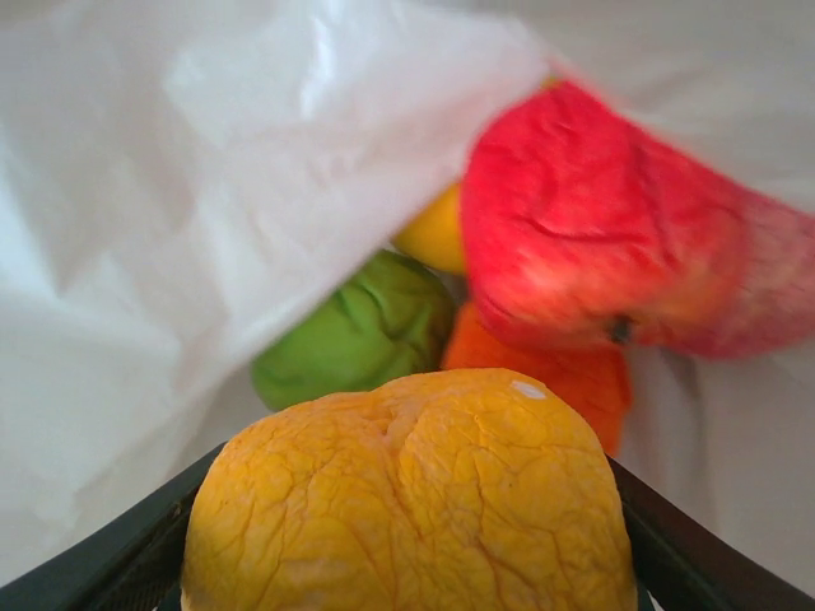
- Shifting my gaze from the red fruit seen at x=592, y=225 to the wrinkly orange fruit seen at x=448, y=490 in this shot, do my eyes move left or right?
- left
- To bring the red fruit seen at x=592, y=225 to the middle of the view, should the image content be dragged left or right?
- left
